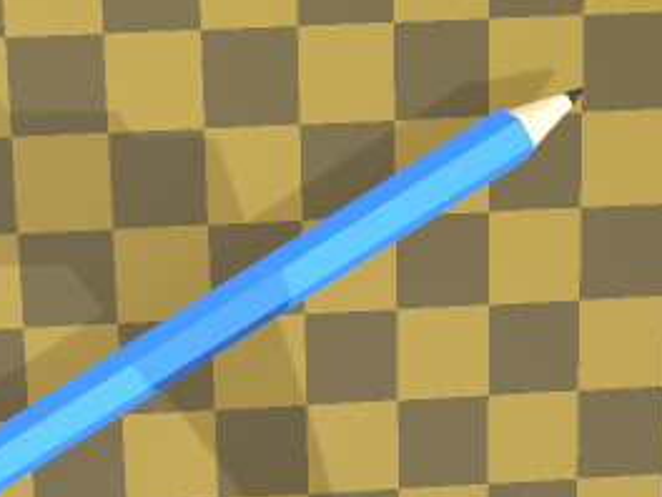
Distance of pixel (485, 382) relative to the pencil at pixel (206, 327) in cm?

Measured point to point, the pencil at pixel (206, 327) and pixel (485, 382) are 5.4 centimetres apart.

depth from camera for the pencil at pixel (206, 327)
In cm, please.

The range from the camera to the pencil at pixel (206, 327) is 12.3 centimetres.

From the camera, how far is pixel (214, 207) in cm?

The distance between the camera and pixel (214, 207) comes out to 13.1 centimetres.

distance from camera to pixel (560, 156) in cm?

The range from the camera to pixel (560, 156) is 14.7 centimetres.

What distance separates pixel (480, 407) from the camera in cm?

Measured from the camera, pixel (480, 407) is 14.7 centimetres away.

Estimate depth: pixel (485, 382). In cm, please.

Pixel (485, 382) is at a depth of 14.7 centimetres.

